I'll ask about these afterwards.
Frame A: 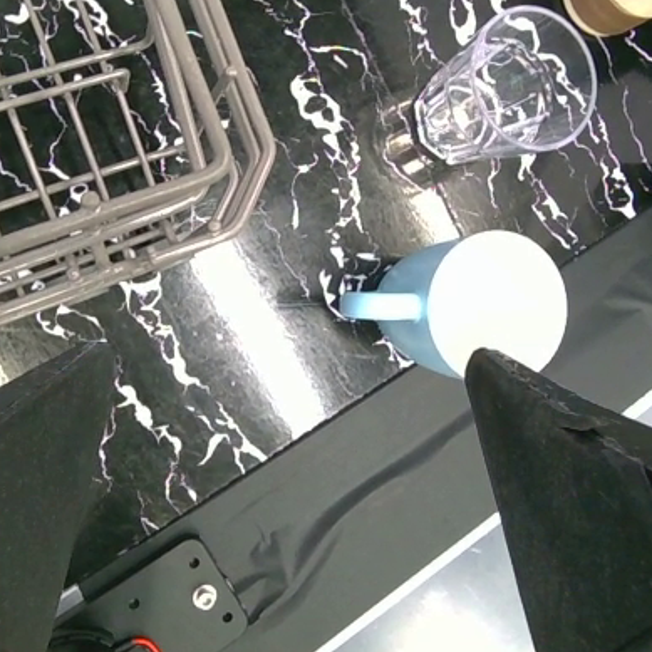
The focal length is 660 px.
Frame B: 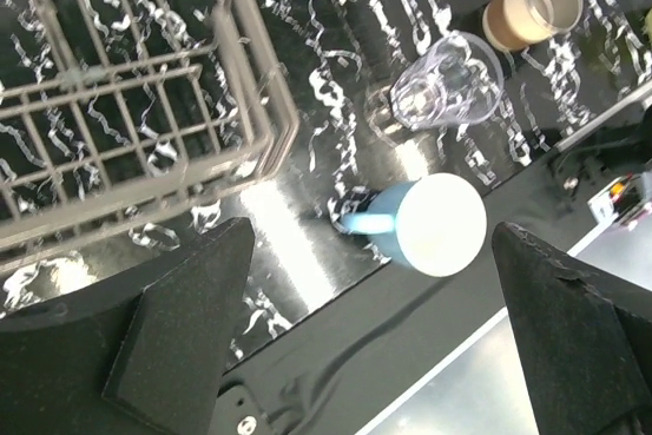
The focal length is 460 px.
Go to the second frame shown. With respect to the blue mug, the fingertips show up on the left side of the frame.
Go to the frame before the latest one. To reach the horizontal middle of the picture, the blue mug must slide left.
